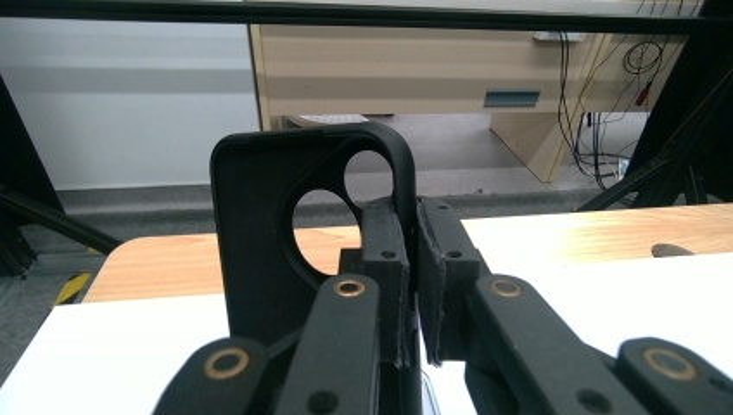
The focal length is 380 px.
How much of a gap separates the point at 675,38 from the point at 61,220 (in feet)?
6.827

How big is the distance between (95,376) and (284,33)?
3.677ft

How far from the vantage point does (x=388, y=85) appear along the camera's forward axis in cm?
130.4

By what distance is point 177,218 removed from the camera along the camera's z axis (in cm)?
135.3

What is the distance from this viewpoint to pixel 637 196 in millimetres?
1373

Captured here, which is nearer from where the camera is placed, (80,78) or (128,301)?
(128,301)

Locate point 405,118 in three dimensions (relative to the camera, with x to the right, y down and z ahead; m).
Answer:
(0.218, -0.510, 2.157)

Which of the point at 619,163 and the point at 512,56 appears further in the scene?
the point at 619,163

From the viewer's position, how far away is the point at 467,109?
4.619ft

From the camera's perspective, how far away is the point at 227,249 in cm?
12.6

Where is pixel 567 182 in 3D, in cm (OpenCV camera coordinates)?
(89.9, -11.1, 167.6)

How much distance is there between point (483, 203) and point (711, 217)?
108.8 cm

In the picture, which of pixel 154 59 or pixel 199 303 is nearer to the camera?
pixel 199 303

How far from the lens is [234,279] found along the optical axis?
13.1 cm

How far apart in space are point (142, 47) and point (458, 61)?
39.02 inches

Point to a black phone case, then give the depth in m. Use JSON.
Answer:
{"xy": [279, 251], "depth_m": 0.131}

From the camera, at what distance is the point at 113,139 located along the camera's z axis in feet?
4.049

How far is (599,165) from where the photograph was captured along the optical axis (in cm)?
167.2
